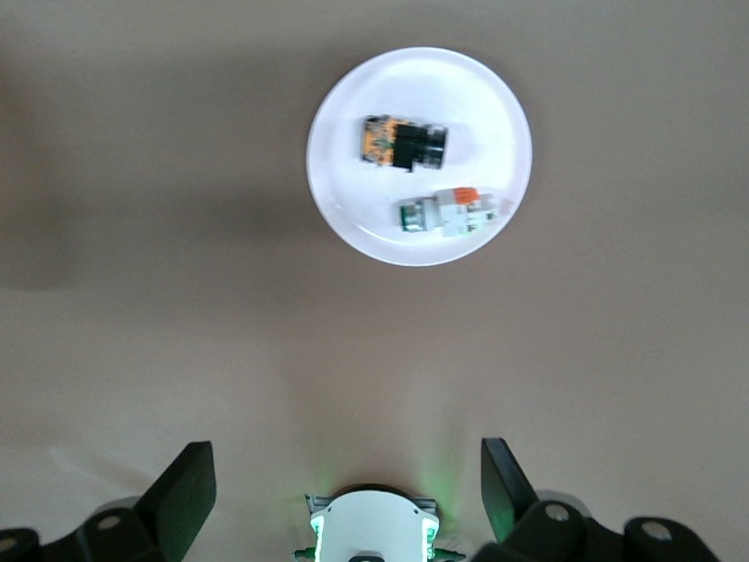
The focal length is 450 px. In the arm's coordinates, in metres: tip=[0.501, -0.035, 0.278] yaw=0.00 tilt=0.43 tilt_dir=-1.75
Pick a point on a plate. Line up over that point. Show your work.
Plate: pixel (351, 199)
Where the gripper would land: (386, 188)
Gap right in the picture: about -0.032 m
Gap up in the picture: about -0.010 m
Picture right, in the arm's axes = (cos(yaw), sin(yaw)) = (cos(0.00), sin(0.00)) = (1.000, 0.000)
Picture up, in the arm's axes = (-sin(yaw), cos(yaw)) = (0.000, 1.000)
Move = gap right * picture right + gap up * picture up = -0.032 * (1.000, 0.000) + (-0.010) * (0.000, 1.000) = (-0.032, -0.010) m
Goal = tip + move = (0.501, -0.035) + (-0.032, -0.010) = (0.469, -0.045) m
Length of the move = sqrt((-0.032)^2 + (-0.010)^2) = 0.034 m
Lined up to begin with (within 0.02 m)? 0.034 >= 0.02, so no
